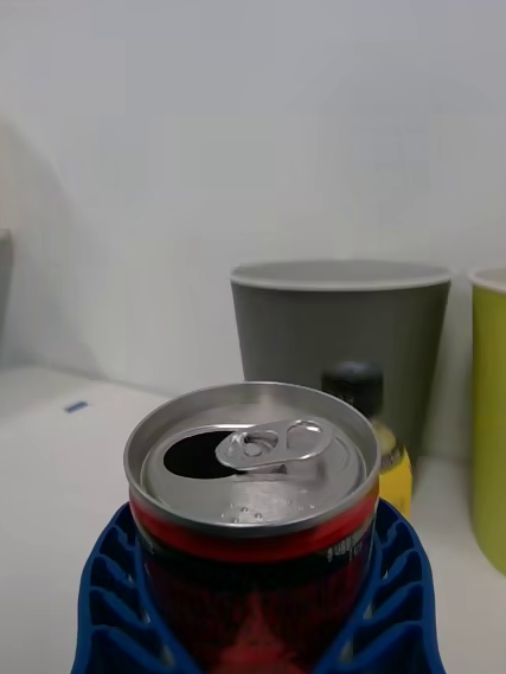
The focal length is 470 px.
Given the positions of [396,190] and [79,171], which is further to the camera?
[79,171]

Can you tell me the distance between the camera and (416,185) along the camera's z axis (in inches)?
17.77

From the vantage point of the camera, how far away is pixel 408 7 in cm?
42.0

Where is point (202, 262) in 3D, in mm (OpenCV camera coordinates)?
(-67, -98, 614)

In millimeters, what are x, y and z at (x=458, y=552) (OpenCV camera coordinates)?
(170, 179, 379)

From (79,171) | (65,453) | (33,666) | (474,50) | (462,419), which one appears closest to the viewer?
(33,666)

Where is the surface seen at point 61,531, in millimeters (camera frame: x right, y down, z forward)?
(-176, 179, 423)

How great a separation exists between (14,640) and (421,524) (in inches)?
13.17

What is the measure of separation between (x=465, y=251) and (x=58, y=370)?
2.329 feet

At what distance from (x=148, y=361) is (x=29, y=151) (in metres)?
0.39

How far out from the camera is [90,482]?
1.632 ft

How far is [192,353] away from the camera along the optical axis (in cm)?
67.2

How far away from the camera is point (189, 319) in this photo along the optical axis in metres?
0.66

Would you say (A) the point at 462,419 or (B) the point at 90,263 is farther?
(B) the point at 90,263

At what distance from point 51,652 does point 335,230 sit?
44.5 cm

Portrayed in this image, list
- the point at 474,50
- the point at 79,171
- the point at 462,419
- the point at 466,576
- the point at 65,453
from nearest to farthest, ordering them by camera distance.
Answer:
the point at 466,576 < the point at 474,50 < the point at 462,419 < the point at 65,453 < the point at 79,171

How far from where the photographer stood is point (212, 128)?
553 millimetres

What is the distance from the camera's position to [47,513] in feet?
1.47

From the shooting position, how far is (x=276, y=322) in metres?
0.35

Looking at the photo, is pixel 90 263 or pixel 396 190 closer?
pixel 396 190

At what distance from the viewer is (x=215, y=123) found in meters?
0.55

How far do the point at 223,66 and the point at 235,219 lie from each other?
0.17 metres

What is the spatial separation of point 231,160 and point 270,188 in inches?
2.45
